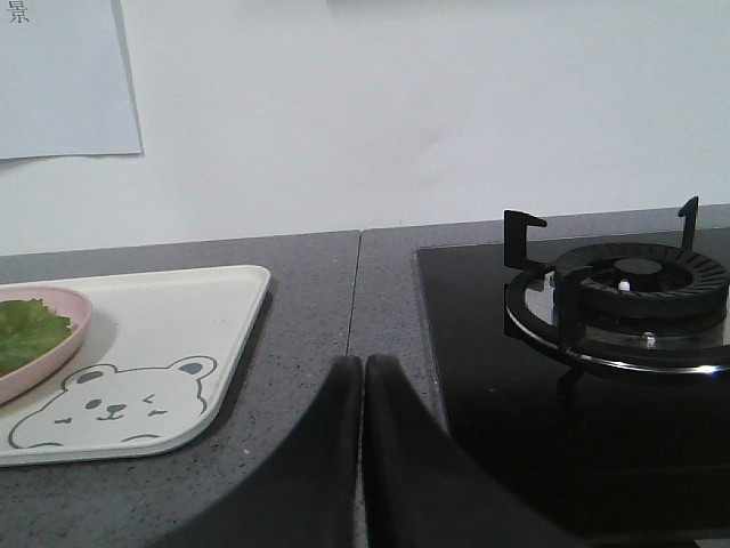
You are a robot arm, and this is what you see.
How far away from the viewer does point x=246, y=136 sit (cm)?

Maybe 66.8 centimeters.

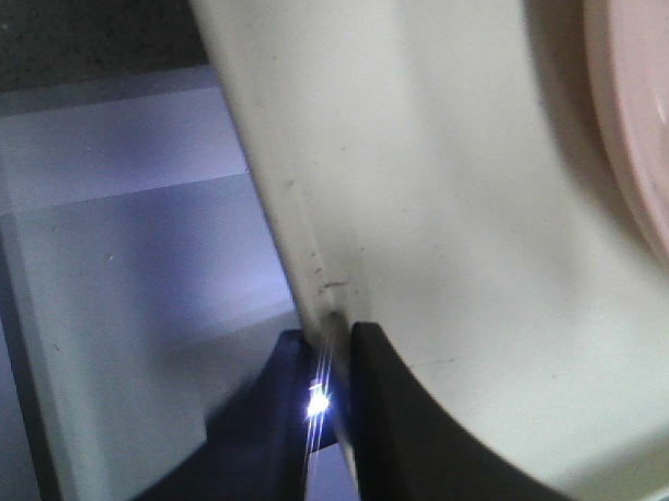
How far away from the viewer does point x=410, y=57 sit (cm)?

Maybe 12.1 centimeters.

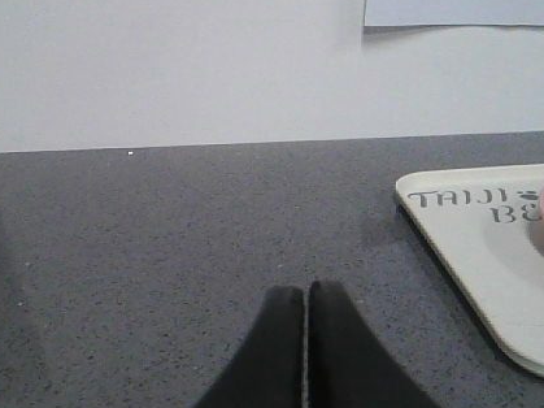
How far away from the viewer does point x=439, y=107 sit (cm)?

Maybe 68.7 centimeters.

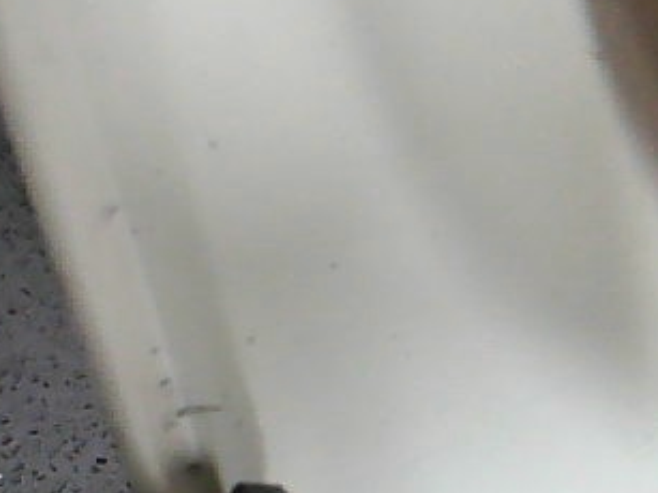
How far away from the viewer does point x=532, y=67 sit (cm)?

Maybe 13.9 centimeters.

